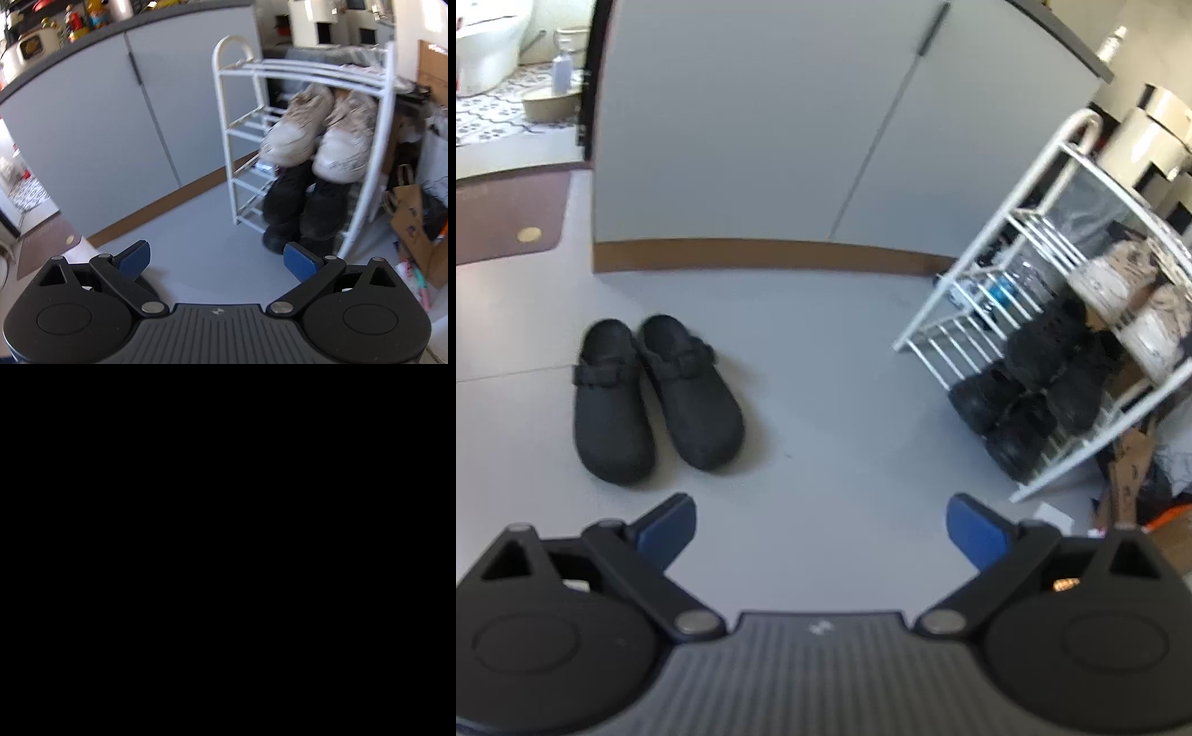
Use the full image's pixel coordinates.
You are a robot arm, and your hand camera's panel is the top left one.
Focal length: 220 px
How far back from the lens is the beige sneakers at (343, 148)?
36.0 cm
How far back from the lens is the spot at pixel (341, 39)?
86.5 cm
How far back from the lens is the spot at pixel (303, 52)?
79.3 cm
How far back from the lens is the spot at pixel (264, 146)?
43.3 cm
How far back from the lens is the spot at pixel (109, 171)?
73.4 cm
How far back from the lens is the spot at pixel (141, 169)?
80.1 cm
